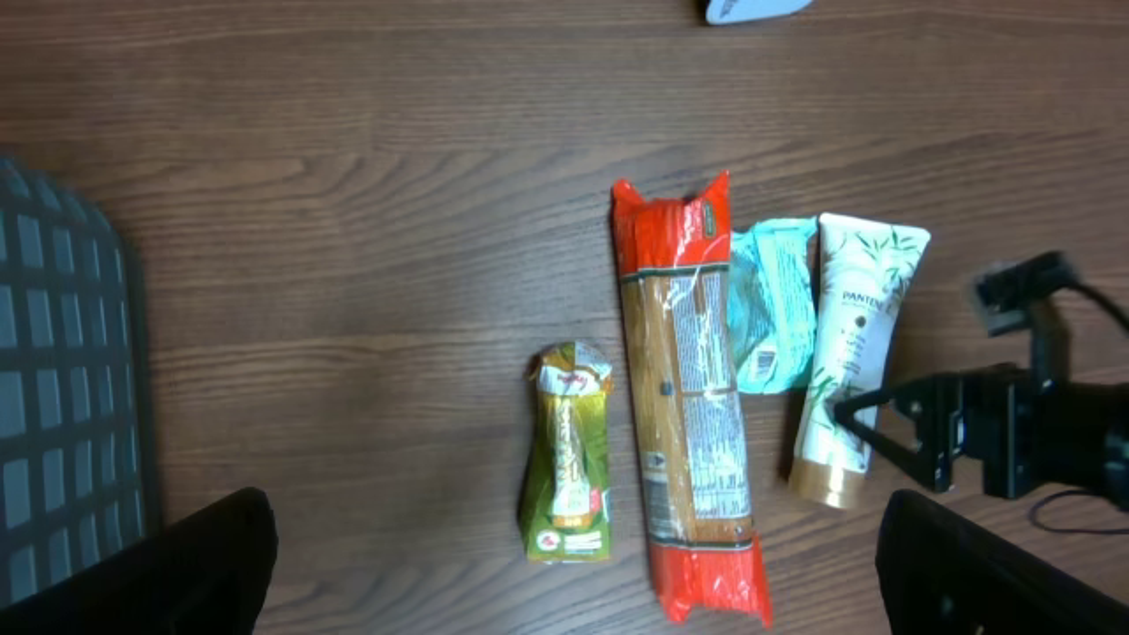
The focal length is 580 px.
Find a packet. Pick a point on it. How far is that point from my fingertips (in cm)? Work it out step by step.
Where the fingertips would meet: at (561, 522), depth ~ 9.5 cm
Packet: at (672, 231), depth ~ 37.1 cm
Ahead = object depth - fingertip depth = 37.1 - 9.5 = 27.6 cm
Right of the fingertips ~ 6.9 cm
Down from the fingertips ~ -9.0 cm
Straight-line distance = sqrt(ahead**2 + right**2 + down**2) = sqrt(27.6**2 + 6.9**2 + (-9.0)**2) = 29.8 cm
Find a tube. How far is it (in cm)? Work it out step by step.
Position in the image: (872, 249)
Edges: (829, 504), (875, 222)
Size in the image = sqrt((875 - 829)**2 + (504 - 222)**2) = 286 px
Real size ~ 20.5 cm
Depth = focal length * real size / size in the image = 580 * 20.5 / 286 = 41.6 cm
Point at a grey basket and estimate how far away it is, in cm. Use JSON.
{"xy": [80, 510], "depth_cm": 26.8}
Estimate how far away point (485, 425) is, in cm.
39.9
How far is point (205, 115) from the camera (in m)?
0.379
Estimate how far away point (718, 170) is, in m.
0.429
